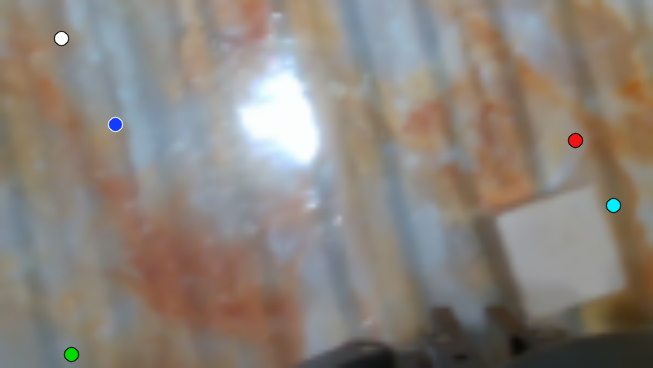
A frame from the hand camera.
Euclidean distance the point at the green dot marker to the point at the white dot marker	19.6 cm
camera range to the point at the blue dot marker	44.9 cm
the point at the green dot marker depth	44.2 cm
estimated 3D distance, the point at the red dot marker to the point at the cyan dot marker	4.8 cm
